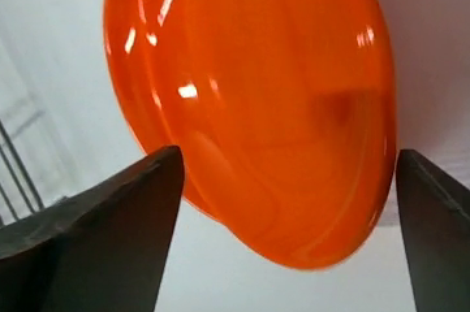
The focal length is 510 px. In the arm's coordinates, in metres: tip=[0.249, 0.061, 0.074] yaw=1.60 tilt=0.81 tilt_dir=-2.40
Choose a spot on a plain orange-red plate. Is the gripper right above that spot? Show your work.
Plain orange-red plate: pixel (264, 74)
Where the gripper would land: (337, 135)
Offset right in the image ≈ -0.031 m
Offset up in the image ≈ 0.018 m
Image right, in the arm's axes = (cos(yaw), sin(yaw)) = (cos(1.60), sin(1.60)) = (-0.029, 1.000)
Image up, in the arm's axes = (-sin(yaw), cos(yaw)) = (-1.000, -0.029)
Move = offset right × image right + offset up × image up = -0.031 × (-0.029, 1.000) + 0.018 × (-1.000, -0.029) = (-0.017, -0.032) m
New position = tip + move = (0.249, 0.061) + (-0.017, -0.032) = (0.232, 0.029) m
Distance to move = √((-0.017)² + (-0.032)²) = 0.036 m
Lined up (within 0.02 m)? 0.036 ≥ 0.02, so no
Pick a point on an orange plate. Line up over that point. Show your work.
Orange plate: pixel (123, 25)
Where the gripper would land: (337, 135)
Offset right in the image ≈ -0.104 m
Offset up in the image ≈ 0.031 m
Image right, in the arm's axes = (cos(yaw), sin(yaw)) = (cos(1.60), sin(1.60)) = (-0.029, 1.000)
Image up, in the arm's axes = (-sin(yaw), cos(yaw)) = (-1.000, -0.029)
Move = offset right × image right + offset up × image up = -0.104 × (-0.029, 1.000) + 0.031 × (-1.000, -0.029) = (-0.028, -0.105) m
New position = tip + move = (0.249, 0.061) + (-0.028, -0.105) = (0.221, -0.044) m
Distance to move = √((-0.028)² + (-0.105)²) = 0.109 m
Lined up to begin with (within 0.02 m)? 0.109 ≥ 0.02, so no
